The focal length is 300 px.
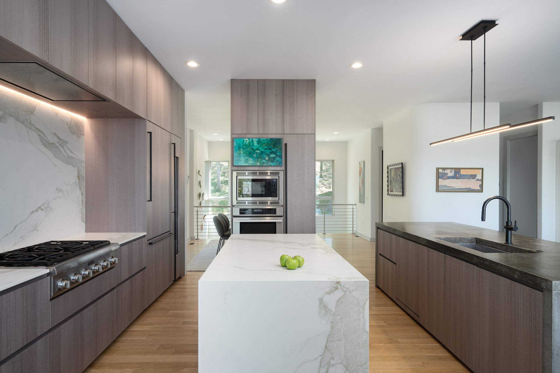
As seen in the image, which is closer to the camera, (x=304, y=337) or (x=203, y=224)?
(x=304, y=337)

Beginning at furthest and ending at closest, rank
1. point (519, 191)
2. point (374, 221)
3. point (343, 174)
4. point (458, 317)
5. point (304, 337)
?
1. point (343, 174)
2. point (374, 221)
3. point (519, 191)
4. point (458, 317)
5. point (304, 337)

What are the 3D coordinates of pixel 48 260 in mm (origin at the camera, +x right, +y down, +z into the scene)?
(-1323, 423, 1721)

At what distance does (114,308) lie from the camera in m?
2.45

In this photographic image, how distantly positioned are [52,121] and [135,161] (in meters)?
0.72

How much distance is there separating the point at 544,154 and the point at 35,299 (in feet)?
21.7

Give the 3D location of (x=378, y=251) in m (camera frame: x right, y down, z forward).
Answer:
(1.27, 0.84, 3.88)

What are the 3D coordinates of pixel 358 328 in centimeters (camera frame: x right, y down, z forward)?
(40, 72, 153)

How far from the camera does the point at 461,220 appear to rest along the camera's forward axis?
5.07 metres

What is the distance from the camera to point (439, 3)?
2.29 m

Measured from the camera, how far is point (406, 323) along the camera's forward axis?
2895mm

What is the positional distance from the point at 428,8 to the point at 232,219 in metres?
2.98

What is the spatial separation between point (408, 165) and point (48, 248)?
16.8 feet

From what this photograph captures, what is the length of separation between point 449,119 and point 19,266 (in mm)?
5744

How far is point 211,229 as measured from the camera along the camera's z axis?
8766 millimetres

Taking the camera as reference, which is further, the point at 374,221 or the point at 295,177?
the point at 374,221

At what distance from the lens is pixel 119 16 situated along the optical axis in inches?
97.3

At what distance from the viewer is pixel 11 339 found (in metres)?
1.44

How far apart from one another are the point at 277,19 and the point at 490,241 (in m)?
2.61

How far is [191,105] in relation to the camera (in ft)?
17.2

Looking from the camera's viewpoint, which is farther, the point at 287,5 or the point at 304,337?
the point at 287,5

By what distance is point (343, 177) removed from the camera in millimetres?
9648

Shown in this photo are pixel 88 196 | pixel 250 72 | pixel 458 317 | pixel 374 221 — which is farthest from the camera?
pixel 374 221
